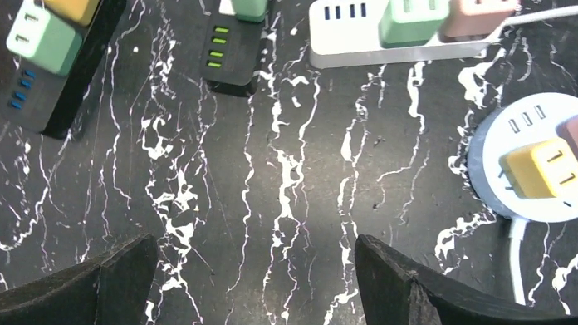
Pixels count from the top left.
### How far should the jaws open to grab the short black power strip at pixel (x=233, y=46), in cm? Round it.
Just about 5cm.

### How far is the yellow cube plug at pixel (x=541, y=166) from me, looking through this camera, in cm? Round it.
The camera is 26cm from the yellow cube plug at pixel (x=541, y=166).

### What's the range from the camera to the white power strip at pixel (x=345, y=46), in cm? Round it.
The camera is 31cm from the white power strip at pixel (x=345, y=46).

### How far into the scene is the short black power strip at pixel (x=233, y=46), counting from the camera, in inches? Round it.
12in.

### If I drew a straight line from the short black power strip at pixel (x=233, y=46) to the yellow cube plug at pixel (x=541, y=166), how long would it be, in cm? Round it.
Roughly 26cm in a straight line.

